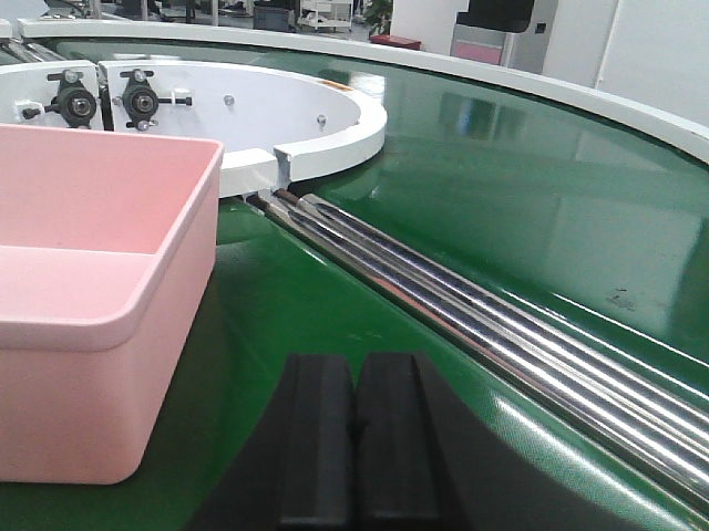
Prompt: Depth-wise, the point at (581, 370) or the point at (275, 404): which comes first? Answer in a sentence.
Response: Weighing the point at (581, 370) against the point at (275, 404) for camera distance, the nearer is the point at (275, 404).

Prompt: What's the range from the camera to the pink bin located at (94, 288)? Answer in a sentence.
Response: Measured from the camera, the pink bin located at (94, 288) is 0.395 meters away.

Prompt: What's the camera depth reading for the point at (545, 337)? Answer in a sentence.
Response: The camera depth at the point at (545, 337) is 0.408 meters.

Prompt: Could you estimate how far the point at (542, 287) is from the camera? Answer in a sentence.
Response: In camera coordinates, the point at (542, 287) has a depth of 0.475 meters.

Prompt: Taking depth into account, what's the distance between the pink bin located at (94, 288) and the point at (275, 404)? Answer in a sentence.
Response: The actual distance between the pink bin located at (94, 288) and the point at (275, 404) is close to 0.344 meters.

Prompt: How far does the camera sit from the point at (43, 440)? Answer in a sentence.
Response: Looking through the camera, the point at (43, 440) is about 0.244 meters away.

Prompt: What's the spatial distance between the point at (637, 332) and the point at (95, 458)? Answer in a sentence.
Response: The actual distance between the point at (637, 332) and the point at (95, 458) is close to 0.378 meters.

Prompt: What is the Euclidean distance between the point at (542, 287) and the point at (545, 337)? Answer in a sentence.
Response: A string stretched from the point at (542, 287) to the point at (545, 337) would measure 0.077 meters.

